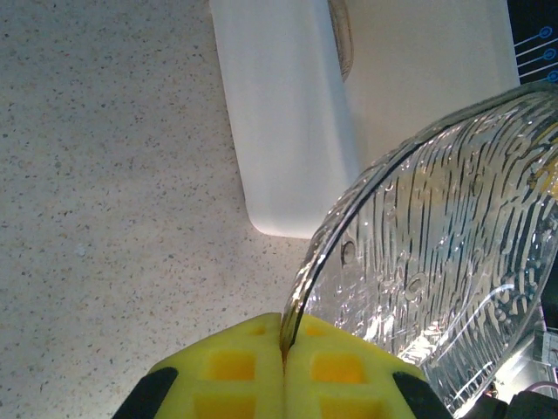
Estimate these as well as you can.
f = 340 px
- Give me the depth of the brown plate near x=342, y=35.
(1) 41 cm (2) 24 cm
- 1
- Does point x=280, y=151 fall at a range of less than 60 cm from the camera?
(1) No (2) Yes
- 2
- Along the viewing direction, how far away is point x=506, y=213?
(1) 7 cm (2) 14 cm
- 2
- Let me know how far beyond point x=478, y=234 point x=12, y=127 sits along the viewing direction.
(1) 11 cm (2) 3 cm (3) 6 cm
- 1
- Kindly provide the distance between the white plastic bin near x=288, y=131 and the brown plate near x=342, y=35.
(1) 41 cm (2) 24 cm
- 2
